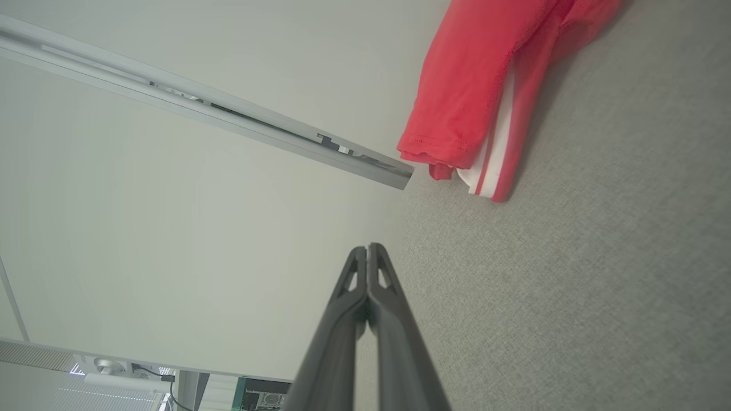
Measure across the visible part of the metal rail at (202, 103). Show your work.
True span ~ 7.4 cm
Edge pixels: (197, 120), (208, 87)
Apparent span = sqrt((208 - 197)**2 + (120 - 87)**2) = 35 px
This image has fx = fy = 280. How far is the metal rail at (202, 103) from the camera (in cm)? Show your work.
Distance = focal length * true span / apparent span = 280 * 7.4 / 35 = 59.2 cm
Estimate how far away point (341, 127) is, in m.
0.64
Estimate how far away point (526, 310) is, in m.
0.16
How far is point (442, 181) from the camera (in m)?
0.30
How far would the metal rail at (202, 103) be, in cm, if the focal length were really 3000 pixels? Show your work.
Distance = focal length * true span / apparent span = 3000 * 7.4 / 35 = 634.3 cm
